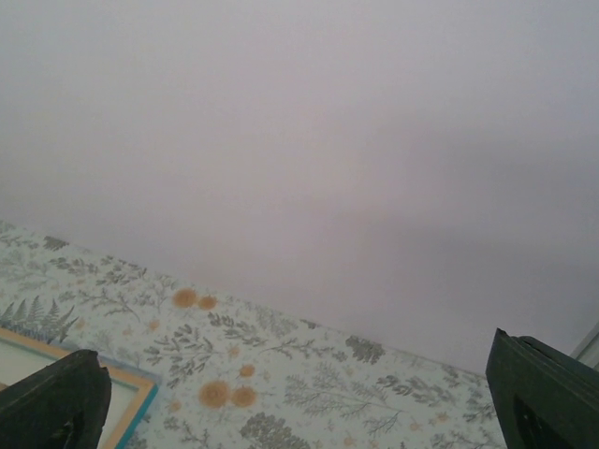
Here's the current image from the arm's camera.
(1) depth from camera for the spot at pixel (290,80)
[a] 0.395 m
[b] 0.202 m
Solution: [a]
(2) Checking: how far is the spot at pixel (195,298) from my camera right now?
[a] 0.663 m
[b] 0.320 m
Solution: [a]
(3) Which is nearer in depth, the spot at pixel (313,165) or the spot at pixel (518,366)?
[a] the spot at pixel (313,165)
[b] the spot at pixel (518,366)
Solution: [b]
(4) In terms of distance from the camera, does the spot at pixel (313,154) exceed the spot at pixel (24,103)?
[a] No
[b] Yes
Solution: [a]
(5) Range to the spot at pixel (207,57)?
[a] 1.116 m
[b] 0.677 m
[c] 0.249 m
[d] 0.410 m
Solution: [d]
